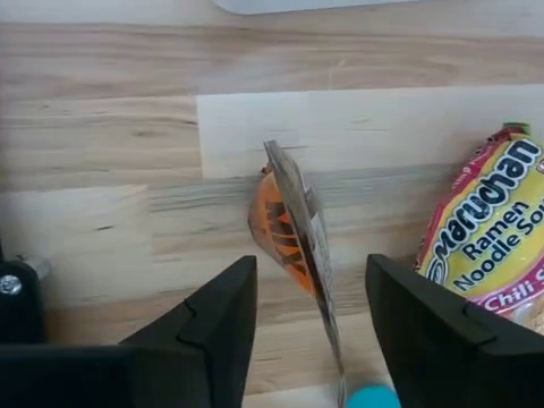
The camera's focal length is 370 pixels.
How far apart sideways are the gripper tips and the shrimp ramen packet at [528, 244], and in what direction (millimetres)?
113 millimetres to the right
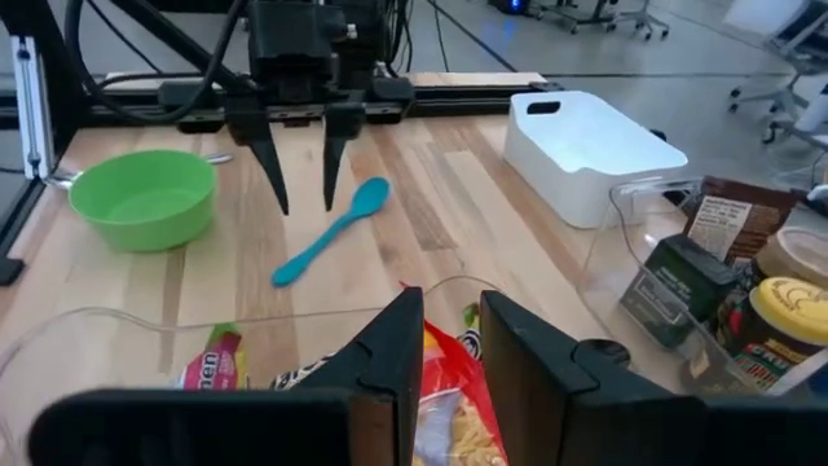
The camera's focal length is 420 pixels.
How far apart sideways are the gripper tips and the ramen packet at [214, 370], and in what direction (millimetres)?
112 millimetres to the left
